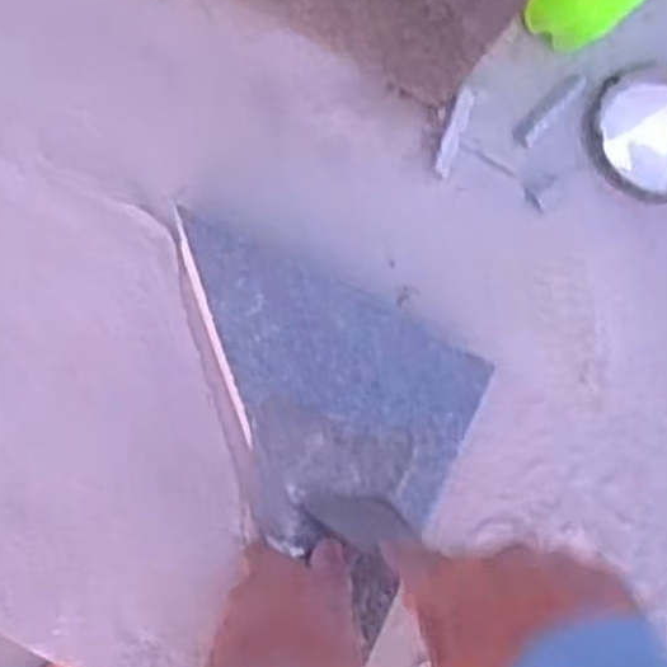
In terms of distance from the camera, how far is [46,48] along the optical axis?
0.611 metres

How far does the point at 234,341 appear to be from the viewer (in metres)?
0.576

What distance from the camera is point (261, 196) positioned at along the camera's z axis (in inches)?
24.14

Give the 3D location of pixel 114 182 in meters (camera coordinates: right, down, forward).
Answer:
(-0.135, -0.093, 0.602)

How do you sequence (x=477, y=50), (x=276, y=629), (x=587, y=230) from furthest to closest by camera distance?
(x=587, y=230) → (x=477, y=50) → (x=276, y=629)

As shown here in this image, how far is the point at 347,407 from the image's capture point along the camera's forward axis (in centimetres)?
58.2

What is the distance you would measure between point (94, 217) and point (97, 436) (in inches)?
5.27

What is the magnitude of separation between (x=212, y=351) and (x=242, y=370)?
0.025 meters

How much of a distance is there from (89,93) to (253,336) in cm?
18.7

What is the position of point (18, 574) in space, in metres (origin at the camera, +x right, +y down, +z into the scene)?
(-0.180, 0.139, 0.541)

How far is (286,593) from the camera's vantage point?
49.6 cm

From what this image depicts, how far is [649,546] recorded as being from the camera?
2.058 feet

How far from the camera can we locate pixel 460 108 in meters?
0.652

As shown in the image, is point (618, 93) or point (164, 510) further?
point (618, 93)

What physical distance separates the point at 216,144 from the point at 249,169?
1.02 inches

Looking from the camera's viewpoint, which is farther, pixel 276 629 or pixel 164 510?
pixel 164 510

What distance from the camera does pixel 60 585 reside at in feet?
1.781

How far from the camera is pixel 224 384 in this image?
58.3 centimetres

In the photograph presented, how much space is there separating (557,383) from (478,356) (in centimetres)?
5.4

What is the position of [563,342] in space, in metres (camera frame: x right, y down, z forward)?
(0.138, 0.007, 0.638)

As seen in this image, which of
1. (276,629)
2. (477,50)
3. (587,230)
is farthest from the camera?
(587,230)

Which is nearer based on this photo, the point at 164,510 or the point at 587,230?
the point at 164,510

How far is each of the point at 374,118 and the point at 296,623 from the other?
0.319 m
